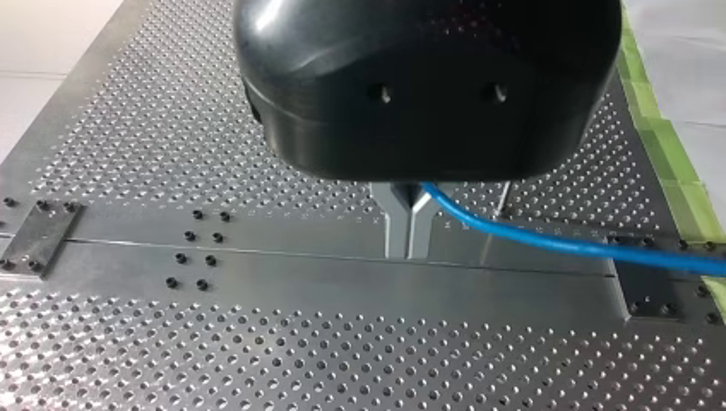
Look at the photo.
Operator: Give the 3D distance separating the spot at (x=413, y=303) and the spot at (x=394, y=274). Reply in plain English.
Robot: approx 3.8 centimetres
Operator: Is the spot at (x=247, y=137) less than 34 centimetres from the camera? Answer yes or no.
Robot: No
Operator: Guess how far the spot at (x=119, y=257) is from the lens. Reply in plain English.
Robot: Approximately 53.7 centimetres.
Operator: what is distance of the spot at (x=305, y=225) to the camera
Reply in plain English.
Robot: That's 57.1 centimetres.
